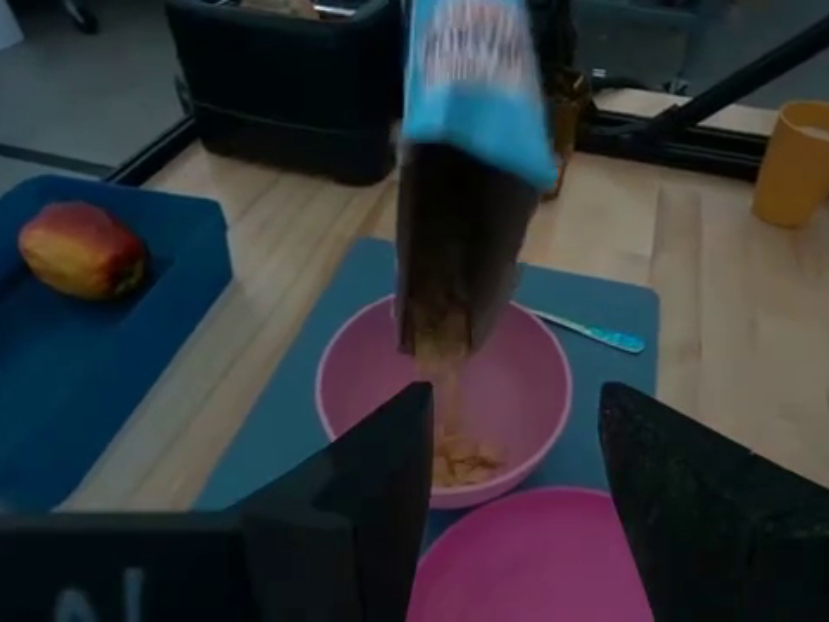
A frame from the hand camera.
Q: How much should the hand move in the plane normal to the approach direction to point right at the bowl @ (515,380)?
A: Right by 16 mm / down by 117 mm.
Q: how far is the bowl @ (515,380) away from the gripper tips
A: Roughly 275 mm.
